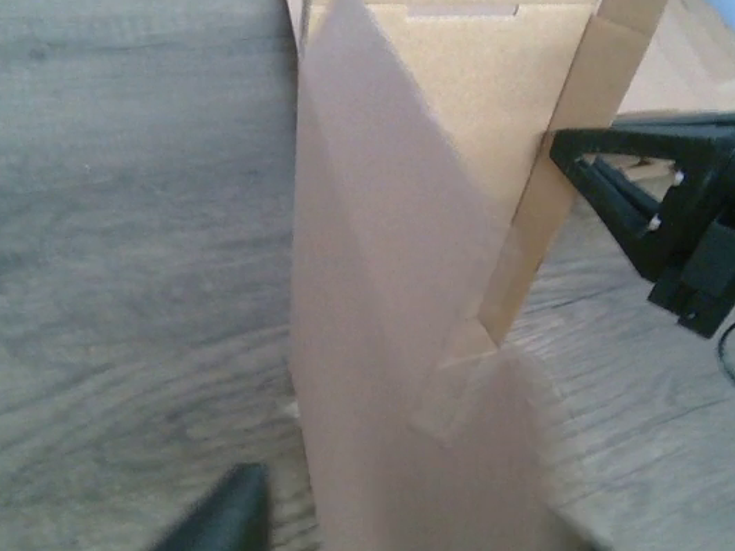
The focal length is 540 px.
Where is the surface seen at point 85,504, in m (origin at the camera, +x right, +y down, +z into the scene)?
(-0.142, 0.115, 0.266)

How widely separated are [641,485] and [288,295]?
26.0 centimetres

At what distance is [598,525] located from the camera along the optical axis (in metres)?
0.321

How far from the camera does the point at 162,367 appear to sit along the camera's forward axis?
12.31 inches

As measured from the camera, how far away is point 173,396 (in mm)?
305

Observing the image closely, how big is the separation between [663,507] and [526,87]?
277 millimetres

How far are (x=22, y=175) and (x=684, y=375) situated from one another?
48.7 centimetres

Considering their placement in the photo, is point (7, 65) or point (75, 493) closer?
point (75, 493)

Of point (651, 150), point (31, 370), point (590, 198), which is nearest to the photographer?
point (651, 150)

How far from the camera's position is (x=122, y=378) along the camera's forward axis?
30.4cm

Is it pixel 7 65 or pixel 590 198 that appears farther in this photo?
pixel 7 65

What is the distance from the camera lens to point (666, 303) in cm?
21.6

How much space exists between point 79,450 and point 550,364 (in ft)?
0.972

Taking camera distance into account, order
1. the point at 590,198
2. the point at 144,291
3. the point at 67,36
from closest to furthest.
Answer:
1. the point at 590,198
2. the point at 144,291
3. the point at 67,36

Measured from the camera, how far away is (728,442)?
0.375 metres

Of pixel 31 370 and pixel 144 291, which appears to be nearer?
pixel 31 370

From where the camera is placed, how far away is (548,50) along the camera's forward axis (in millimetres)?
233

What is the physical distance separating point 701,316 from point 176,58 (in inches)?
16.74

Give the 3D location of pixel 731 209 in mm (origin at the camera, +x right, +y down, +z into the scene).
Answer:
(138, -25, 204)

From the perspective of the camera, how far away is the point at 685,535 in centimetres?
33.1

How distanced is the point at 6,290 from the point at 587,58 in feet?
1.097

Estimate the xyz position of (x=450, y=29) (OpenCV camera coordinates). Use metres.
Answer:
(0.032, -0.094, 0.210)

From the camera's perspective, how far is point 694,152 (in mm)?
207
